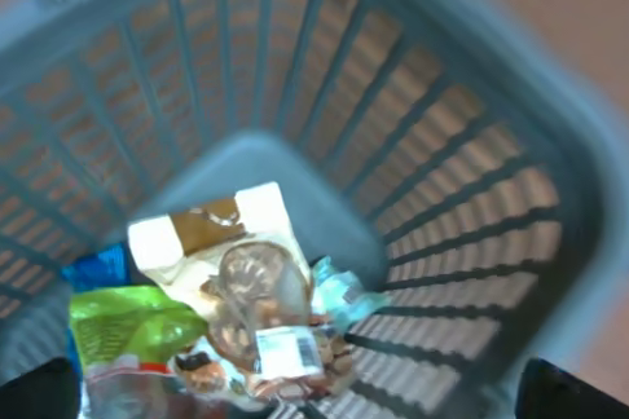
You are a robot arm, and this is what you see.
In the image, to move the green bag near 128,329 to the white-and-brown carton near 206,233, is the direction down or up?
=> up
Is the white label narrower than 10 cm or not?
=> Yes.
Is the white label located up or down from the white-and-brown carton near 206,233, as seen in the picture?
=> down
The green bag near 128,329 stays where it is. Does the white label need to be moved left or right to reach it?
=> left
